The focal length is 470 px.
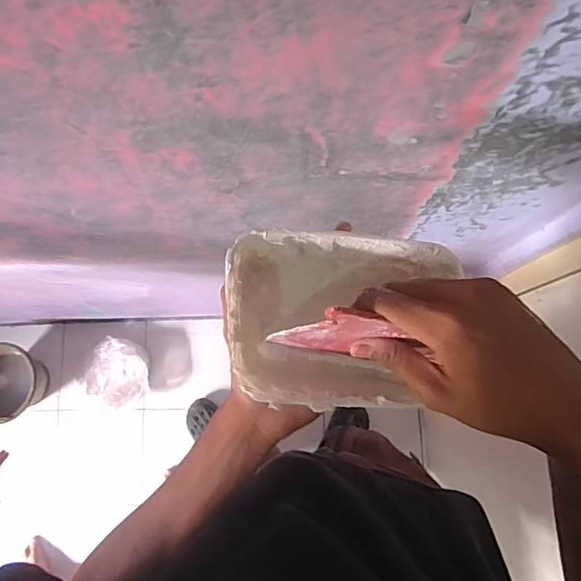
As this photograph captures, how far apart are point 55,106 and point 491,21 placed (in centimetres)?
31.6

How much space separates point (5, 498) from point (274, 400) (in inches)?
64.89

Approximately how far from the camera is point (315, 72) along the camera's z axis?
340 mm

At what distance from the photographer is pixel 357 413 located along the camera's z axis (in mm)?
1522

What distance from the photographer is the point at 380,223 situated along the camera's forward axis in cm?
67.2

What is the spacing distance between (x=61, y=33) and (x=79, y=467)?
1.59 m

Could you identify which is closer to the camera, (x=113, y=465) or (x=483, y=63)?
(x=483, y=63)

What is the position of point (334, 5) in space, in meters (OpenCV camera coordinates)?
(0.025, -0.169, 0.280)

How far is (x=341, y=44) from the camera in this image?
0.31 metres

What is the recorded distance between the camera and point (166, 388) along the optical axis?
1.58 meters

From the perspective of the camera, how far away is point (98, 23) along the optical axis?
0.28 meters

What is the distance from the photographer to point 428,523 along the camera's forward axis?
459mm

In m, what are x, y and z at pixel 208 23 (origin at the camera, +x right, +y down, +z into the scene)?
(-0.052, -0.166, 0.286)

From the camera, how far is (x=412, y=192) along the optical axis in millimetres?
562

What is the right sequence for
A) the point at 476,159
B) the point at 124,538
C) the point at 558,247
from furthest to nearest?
the point at 558,247, the point at 476,159, the point at 124,538

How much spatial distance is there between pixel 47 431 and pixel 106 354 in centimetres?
34.7

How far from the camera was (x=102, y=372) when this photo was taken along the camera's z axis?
59.48 inches

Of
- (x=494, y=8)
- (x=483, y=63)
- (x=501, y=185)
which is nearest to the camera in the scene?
(x=494, y=8)

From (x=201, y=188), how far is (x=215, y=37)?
0.798 ft

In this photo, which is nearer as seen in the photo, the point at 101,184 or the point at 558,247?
the point at 101,184

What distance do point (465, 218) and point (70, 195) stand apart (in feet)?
1.67

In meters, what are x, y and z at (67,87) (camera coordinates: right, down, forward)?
(-0.167, -0.151, 0.335)

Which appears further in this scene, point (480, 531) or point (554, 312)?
point (554, 312)
